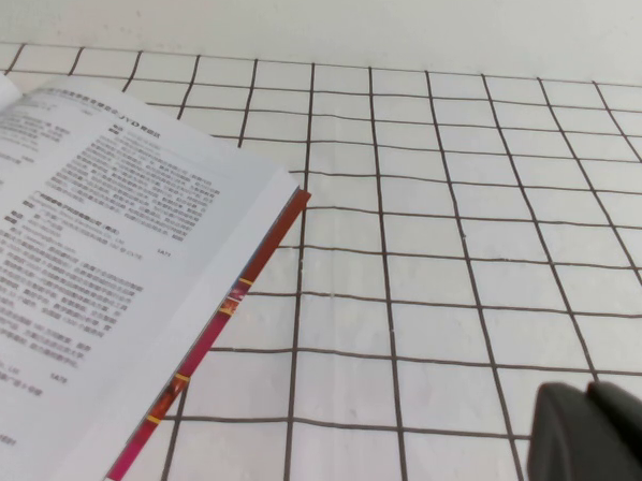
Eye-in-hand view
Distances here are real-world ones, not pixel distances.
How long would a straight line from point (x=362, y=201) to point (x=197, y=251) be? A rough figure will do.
12 cm

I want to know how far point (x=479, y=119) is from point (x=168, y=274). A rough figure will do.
29 cm

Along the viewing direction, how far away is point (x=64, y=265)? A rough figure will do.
31 cm

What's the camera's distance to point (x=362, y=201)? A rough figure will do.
41 cm

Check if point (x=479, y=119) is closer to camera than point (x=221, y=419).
no

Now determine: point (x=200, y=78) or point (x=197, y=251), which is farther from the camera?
point (x=200, y=78)

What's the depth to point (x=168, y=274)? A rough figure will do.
33 cm

